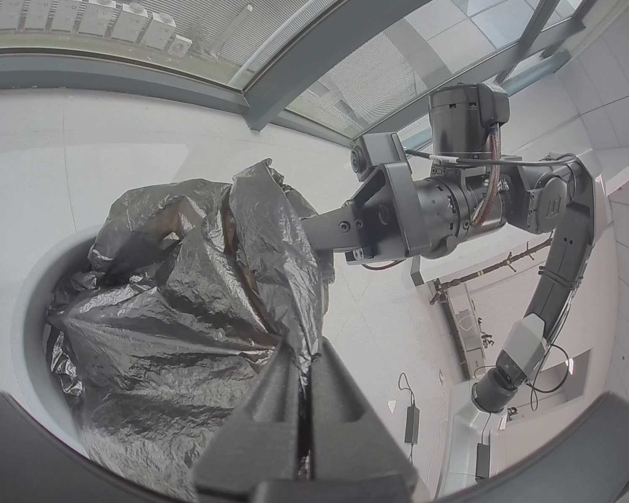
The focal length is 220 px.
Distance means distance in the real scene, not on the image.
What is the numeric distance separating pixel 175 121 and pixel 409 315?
181.2cm

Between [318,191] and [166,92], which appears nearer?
[166,92]

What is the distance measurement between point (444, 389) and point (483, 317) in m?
1.662

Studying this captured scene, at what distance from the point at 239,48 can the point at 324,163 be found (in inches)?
32.26

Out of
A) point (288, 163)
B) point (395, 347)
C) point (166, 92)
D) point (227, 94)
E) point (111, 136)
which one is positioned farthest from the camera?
point (395, 347)

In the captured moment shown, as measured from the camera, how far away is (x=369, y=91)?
3.917 feet

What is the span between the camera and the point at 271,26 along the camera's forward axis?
0.479 metres

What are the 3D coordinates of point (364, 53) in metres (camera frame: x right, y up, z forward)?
(0.268, 0.967, 0.826)

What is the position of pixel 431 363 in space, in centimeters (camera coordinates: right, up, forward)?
(105.0, -101.6, 177.4)

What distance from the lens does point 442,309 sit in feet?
10.312

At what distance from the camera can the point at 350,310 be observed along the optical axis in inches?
36.19

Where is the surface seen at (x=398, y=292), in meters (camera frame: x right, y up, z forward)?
(0.606, -0.306, 1.551)

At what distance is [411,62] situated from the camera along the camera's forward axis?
3.378 feet

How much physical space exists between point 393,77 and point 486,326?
12.135 feet

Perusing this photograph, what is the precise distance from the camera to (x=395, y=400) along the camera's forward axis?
0.989m

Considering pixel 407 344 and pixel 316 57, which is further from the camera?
pixel 407 344

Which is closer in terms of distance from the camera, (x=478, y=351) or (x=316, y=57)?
(x=316, y=57)

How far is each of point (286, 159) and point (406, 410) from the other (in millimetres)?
1471

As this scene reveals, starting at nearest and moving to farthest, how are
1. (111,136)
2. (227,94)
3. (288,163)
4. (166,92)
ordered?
(111,136), (166,92), (227,94), (288,163)

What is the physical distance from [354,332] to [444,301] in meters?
2.822

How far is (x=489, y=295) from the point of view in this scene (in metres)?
2.801

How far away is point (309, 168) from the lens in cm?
108.7

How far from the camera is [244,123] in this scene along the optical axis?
75.3 cm
